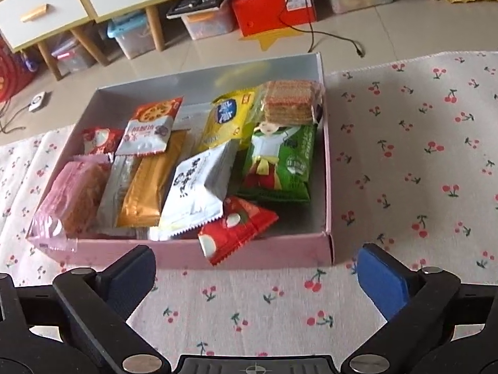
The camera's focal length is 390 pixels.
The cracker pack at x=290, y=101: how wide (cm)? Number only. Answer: 4.7
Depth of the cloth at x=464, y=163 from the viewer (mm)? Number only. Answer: 283
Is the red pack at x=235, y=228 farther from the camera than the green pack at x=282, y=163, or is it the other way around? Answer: green pack
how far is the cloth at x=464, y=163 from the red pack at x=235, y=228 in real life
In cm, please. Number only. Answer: 19.0
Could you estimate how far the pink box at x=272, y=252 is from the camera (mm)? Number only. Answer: 249
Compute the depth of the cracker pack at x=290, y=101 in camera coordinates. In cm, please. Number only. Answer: 28.4
